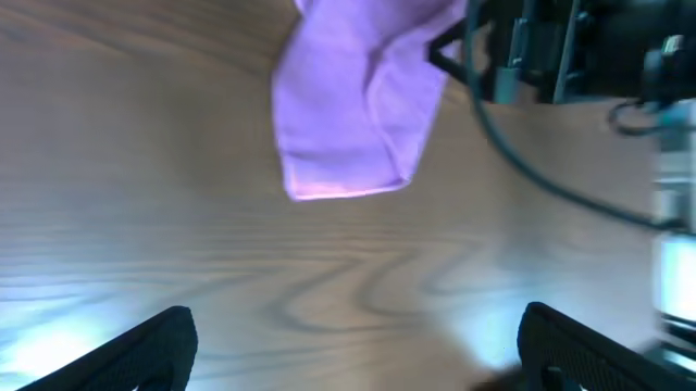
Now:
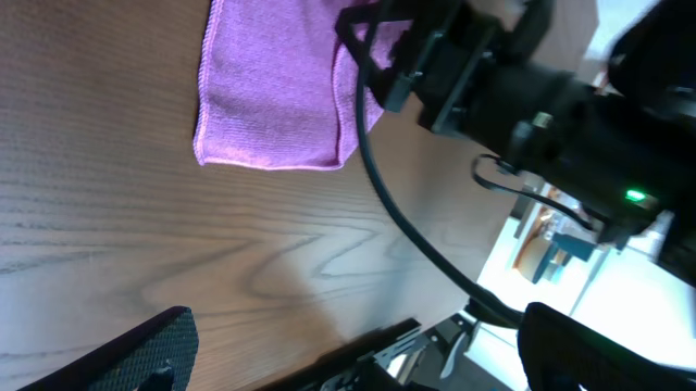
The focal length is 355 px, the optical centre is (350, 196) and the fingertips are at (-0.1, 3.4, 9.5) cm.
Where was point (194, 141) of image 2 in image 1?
[284, 185]
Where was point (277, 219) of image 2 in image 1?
[371, 238]
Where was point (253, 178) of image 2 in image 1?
[339, 206]
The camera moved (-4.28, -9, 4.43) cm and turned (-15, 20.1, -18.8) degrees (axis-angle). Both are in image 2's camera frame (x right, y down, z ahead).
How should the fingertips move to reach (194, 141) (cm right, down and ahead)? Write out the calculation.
In image 1: (284, 185)
Lens distortion: small
Corrected for the turn = (284, 185) rotated by (15, -20.1, 18.8) degrees = (160, 32)
Shift in y = 32 − 141 = -109 px
Pixels from centre = 32 − 196 = -164 px
Depth = (focal length × move down − pixels from centre × move ahead) / shift = (355 × (-9) − (-164) × 4.43) / (-109) = (-3195 − (-726.52)) / (-109) = -2468.48 / (-109) = 22.6 cm
Right of the camera = (x − centre x) × depth / focal length = (194 − 350) × 22.6 / 355 = -9.9 cm
Down from the camera = (y − centre y) × depth / focal length = (141 − 196) × 22.6 / 355 = -3.5 cm
Offset = (right, down, depth) − fingertips = (-9.9, -3.5, 22.6) − (-0.1, 3.4, 9.5) = (-9.8, -6.9, 13.1) cm
Between the fingers? no
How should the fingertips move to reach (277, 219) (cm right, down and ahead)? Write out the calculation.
In image 1: (371, 238)
Lens distortion: small
Corrected for the turn = (371, 238) rotated by (15, -20.1, 18.8) degrees = (245, 128)
Shift in y = 128 − 219 = -91 px
Pixels from centre = 128 − 196 = -68 px
Depth = (focal length × move down − pixels from centre × move ahead) / shift = (355 × (-9) − (-68) × 4.43) / (-91) = (-3195 − (-301.24)) / (-91) = -2893.76 / (-91) = 31.8 cm
Right of the camera = (x − centre x) × depth / focal length = (277 − 350) × 31.8 / 355 = -6.5 cm
Down from the camera = (y − centre y) × depth / focal length = (219 − 196) × 31.8 / 355 = 2.1 cm
Offset = (right, down, depth) − fingertips = (-6.5, 2.1, 31.8) − (-0.1, 3.4, 9.5) = (-6.4, -1.3, 22.3) cm
Between the fingers? no
